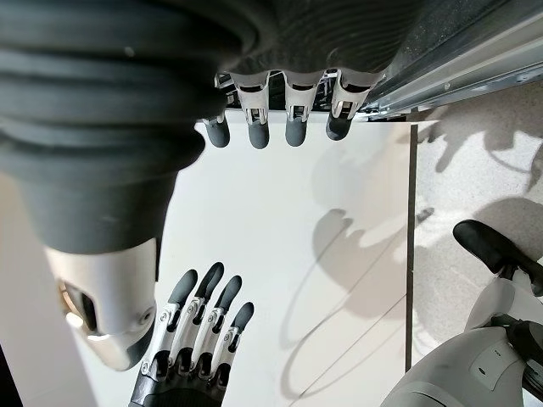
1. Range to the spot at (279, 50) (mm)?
72 millimeters
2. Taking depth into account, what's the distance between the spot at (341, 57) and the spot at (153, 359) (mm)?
193 millimeters
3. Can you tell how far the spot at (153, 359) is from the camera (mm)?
175 millimeters
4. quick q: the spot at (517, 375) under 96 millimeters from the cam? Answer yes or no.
No
